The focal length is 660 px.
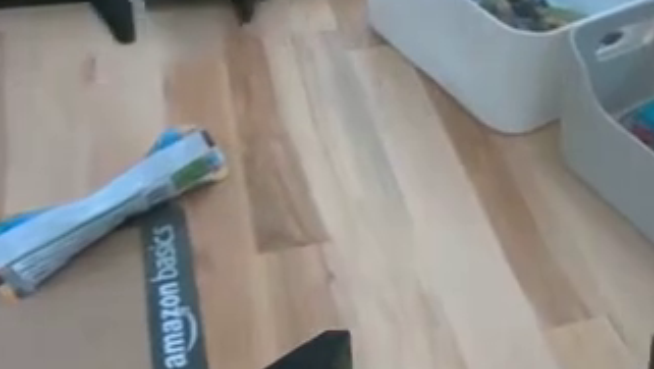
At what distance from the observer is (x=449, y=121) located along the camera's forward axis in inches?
17.55

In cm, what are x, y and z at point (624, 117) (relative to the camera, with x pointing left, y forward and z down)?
(-20.0, 42.5, -4.6)

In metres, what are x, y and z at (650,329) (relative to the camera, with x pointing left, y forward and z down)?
(-0.167, 0.316, 0.074)

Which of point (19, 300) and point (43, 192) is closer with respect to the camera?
point (19, 300)

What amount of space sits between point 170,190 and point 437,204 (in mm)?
151

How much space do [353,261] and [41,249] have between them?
0.508ft

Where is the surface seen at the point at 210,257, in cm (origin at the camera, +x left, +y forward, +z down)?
(6.0, 36.8, 4.0)

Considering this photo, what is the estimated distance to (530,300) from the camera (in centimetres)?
33.4

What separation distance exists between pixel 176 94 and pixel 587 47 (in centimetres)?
27.2

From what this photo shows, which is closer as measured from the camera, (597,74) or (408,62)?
(597,74)

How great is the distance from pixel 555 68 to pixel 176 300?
0.253 meters

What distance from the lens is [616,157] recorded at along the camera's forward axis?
1.172 feet

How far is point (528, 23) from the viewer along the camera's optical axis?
18.67 inches

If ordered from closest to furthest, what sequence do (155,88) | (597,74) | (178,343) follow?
(178,343), (597,74), (155,88)

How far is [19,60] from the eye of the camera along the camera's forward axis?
51.1 cm

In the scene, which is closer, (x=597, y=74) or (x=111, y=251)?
(x=111, y=251)

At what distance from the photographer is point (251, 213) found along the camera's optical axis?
15.40 inches

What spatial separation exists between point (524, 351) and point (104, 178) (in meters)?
0.262

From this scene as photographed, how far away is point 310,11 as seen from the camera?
0.553 metres

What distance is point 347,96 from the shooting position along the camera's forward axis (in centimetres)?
46.8

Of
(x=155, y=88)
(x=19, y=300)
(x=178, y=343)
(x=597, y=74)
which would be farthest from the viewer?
(x=155, y=88)

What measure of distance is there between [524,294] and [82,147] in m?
0.282

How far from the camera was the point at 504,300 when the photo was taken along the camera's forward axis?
0.336 m
